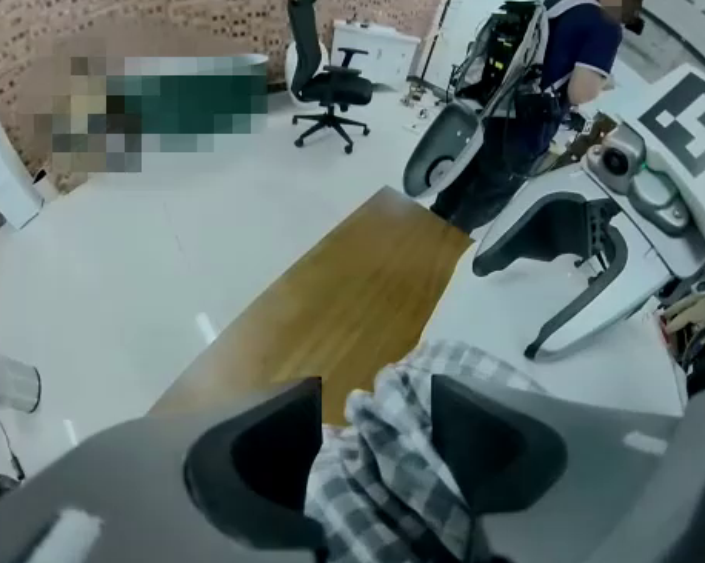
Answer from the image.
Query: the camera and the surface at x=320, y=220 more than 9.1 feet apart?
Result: no
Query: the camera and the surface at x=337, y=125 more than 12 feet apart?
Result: no
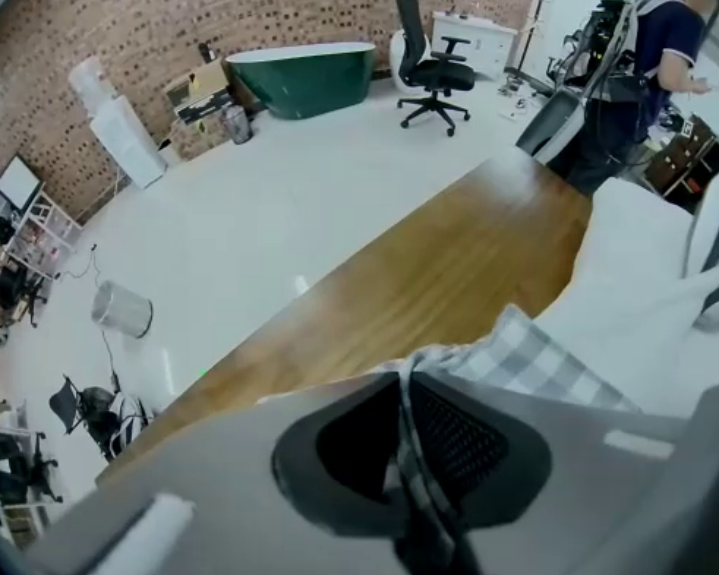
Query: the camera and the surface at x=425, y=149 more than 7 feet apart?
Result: no
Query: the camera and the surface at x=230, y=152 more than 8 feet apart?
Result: no
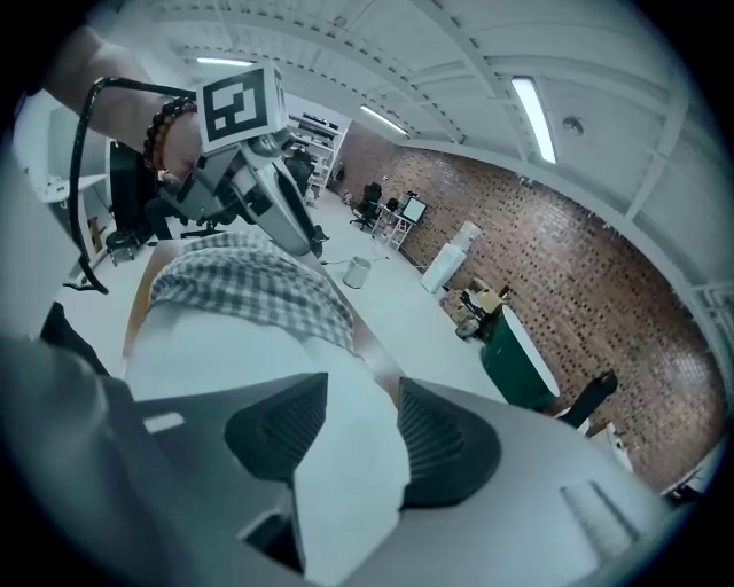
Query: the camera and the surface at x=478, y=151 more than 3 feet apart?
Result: yes
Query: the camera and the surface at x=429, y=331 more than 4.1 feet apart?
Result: yes
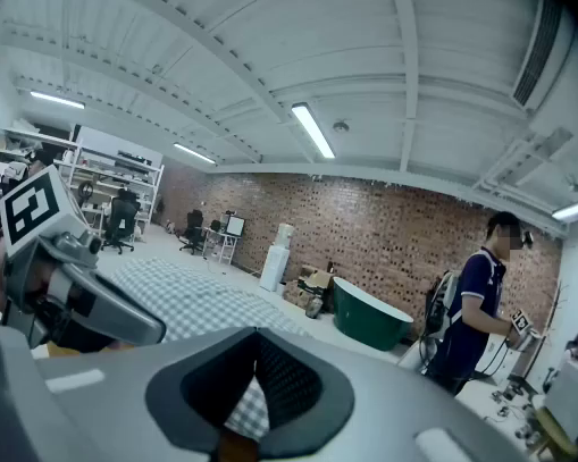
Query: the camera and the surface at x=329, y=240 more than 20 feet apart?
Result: no
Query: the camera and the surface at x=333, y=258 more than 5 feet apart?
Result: yes
